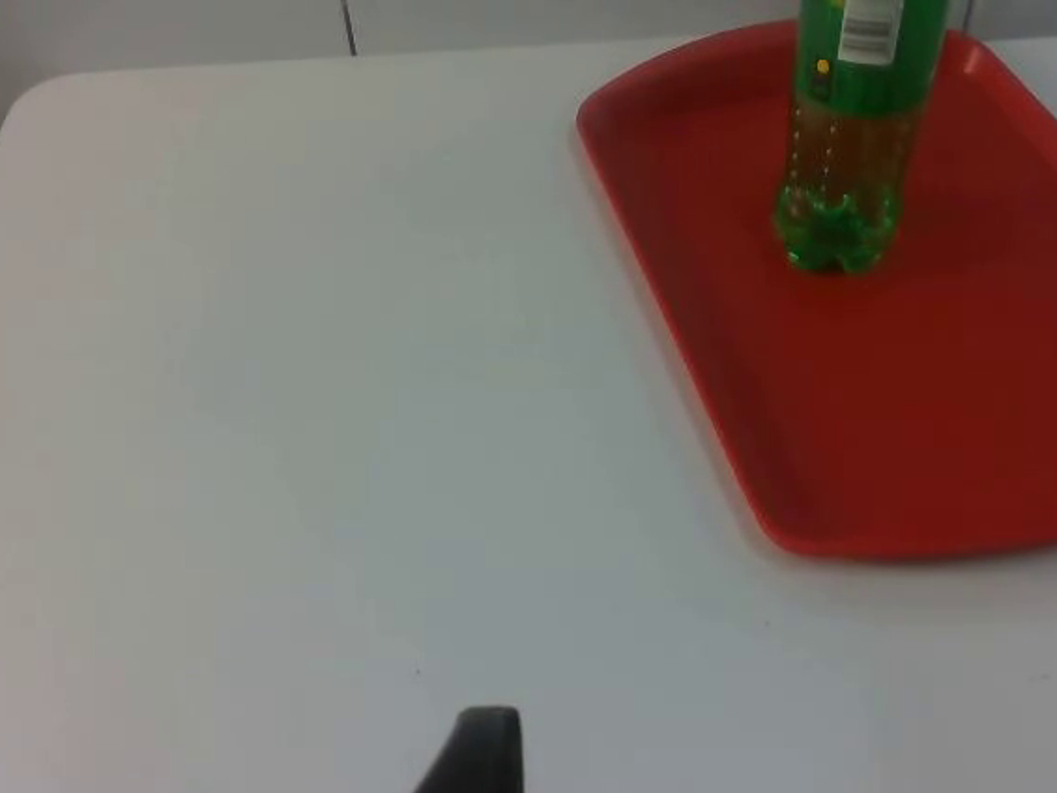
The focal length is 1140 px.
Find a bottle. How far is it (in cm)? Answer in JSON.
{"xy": [867, 51], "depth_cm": 48.9}
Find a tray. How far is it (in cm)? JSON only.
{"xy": [941, 403], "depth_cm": 52.7}
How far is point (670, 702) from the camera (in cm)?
43.4
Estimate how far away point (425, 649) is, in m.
0.452
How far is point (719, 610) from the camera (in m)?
0.459
